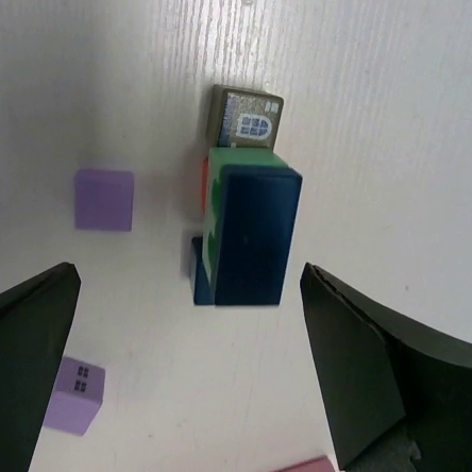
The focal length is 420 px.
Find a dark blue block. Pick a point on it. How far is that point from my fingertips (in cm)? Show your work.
Where the fingertips would meet: at (188, 273), depth ~ 14.9 cm
Dark blue block: at (259, 195), depth ~ 16.0 cm
Ahead = object depth - fingertip depth = 16.0 - 14.9 = 1.1 cm
Right of the fingertips ~ 2.7 cm
Down from the fingertips ~ -2.9 cm
Straight-line distance = sqrt(ahead**2 + right**2 + down**2) = sqrt(1.1**2 + 2.7**2 + (-2.9)**2) = 4.1 cm
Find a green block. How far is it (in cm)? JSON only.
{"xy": [221, 156], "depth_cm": 17.9}
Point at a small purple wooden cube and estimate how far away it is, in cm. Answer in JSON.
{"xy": [74, 402], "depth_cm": 24.4}
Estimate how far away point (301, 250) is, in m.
0.259
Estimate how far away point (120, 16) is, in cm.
19.4
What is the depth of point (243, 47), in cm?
20.7
